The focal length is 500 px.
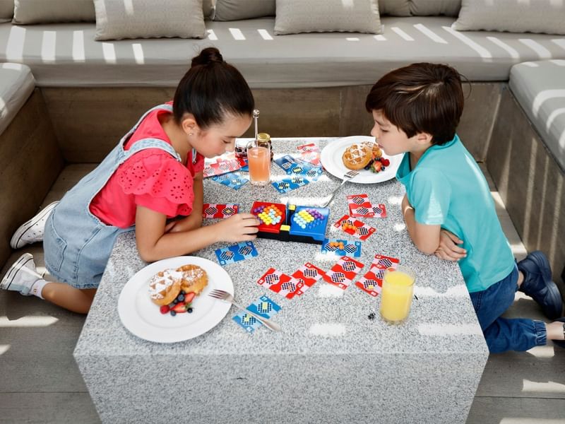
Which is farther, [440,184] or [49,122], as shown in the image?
[49,122]

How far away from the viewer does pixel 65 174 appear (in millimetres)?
2609

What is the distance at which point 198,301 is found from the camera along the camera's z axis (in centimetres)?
117

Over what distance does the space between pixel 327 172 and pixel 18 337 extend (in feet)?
4.07

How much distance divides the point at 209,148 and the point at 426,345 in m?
0.73

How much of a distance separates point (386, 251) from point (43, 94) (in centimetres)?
198

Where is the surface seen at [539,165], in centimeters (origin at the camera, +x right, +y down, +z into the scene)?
(106, -19, 205)

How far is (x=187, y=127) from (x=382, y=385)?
2.60 ft

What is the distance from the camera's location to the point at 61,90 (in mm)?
2461

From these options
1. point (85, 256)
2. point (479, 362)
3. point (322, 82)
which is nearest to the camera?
point (479, 362)

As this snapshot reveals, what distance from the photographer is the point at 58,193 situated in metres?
2.47

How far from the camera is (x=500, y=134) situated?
2.45 m

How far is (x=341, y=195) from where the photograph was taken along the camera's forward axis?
1.52 m

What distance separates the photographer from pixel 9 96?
7.04 feet

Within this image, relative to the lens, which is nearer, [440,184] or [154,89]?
[440,184]

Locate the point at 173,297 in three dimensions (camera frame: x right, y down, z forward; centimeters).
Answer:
(-25, 20, 115)

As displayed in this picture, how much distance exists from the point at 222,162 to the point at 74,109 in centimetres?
125

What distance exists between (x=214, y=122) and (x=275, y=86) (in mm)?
1273

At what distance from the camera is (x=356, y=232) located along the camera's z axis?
1375 millimetres

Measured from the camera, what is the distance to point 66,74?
2.42m

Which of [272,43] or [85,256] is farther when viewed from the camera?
[272,43]

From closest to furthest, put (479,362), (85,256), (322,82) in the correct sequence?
(479,362)
(85,256)
(322,82)

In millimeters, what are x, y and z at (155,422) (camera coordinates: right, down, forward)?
(-318, 523, 1242)
